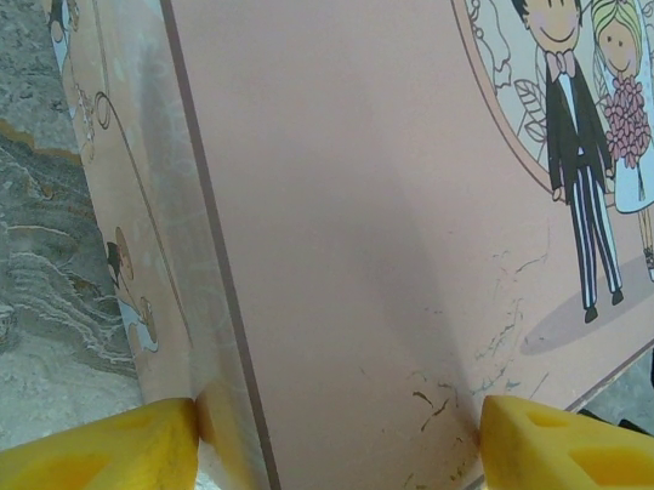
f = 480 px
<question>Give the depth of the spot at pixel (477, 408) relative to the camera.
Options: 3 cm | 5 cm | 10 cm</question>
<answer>10 cm</answer>
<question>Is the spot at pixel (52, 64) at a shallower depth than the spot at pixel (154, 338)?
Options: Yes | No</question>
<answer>No</answer>
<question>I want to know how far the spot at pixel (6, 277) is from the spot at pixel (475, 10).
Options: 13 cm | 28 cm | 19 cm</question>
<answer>13 cm</answer>
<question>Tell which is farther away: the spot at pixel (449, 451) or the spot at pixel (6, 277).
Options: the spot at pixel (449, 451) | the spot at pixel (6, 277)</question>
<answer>the spot at pixel (6, 277)</answer>
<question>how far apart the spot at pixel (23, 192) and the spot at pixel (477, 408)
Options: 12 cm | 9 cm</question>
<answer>12 cm</answer>
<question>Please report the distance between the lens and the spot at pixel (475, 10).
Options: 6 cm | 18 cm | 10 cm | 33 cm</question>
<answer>10 cm</answer>
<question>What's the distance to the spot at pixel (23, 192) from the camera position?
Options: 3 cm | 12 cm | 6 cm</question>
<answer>12 cm</answer>
